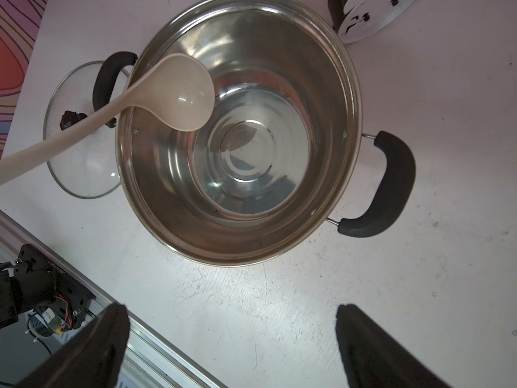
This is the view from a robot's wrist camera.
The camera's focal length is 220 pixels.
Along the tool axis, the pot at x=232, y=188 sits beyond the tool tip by 25.4 centimeters.
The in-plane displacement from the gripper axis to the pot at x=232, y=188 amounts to 0.8 centimeters left and 6.7 centimeters down.
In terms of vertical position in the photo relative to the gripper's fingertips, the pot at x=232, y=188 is further up.
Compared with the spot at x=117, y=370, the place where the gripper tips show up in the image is higher.
